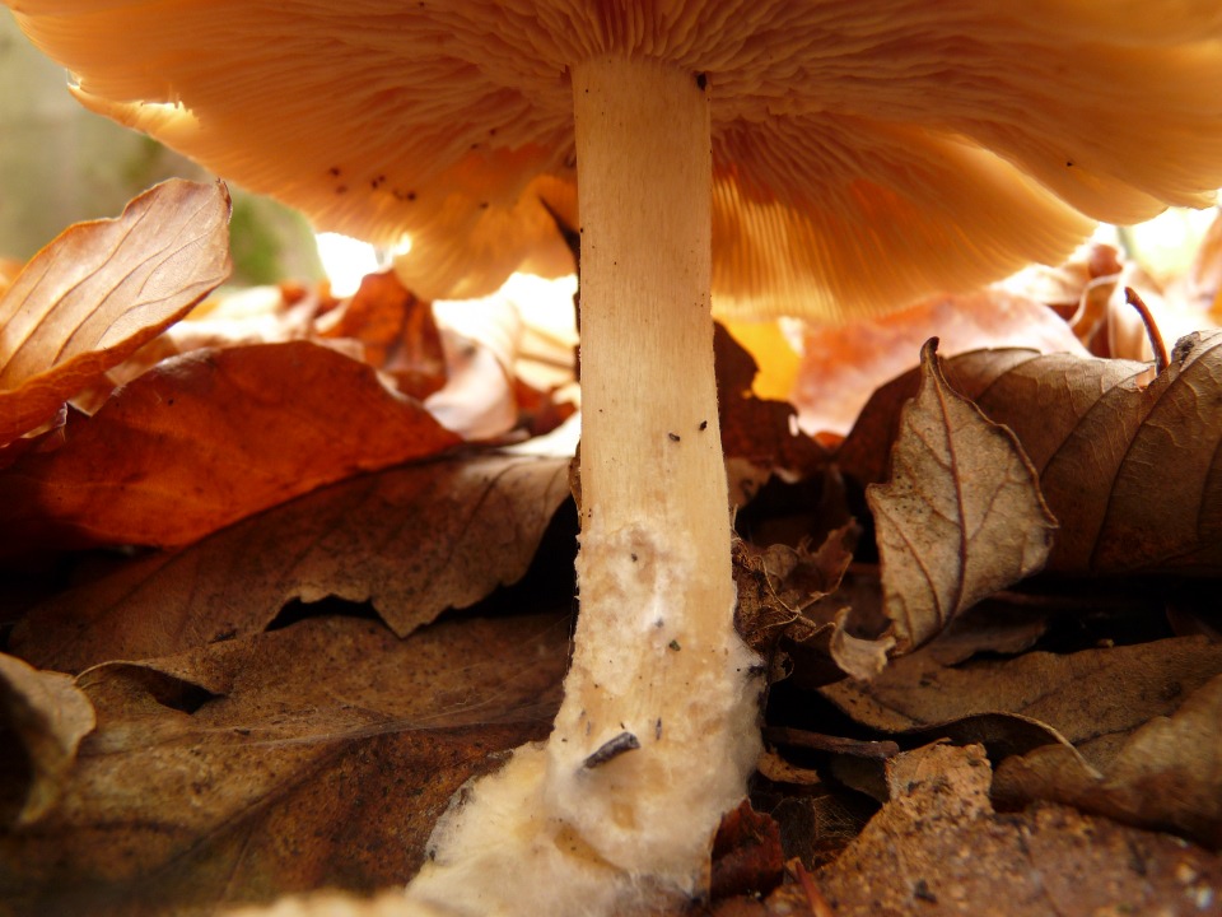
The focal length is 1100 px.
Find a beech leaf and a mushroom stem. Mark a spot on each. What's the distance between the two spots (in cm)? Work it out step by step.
Beech leaf: pixel (315, 561), depth ≈ 10.0 cm
Mushroom stem: pixel (649, 489), depth ≈ 8.6 cm
Difference in the image plane ≈ 3.1 cm
Depth difference = 10.0 − 8.6 = 1.4 cm
Straight-line distance = √(difference in the image plane² + depth difference²) = √(3.1² + 1.4²) = 3.4 cm
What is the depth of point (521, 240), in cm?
14.0
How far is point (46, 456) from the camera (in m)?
0.092
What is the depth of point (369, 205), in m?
0.128
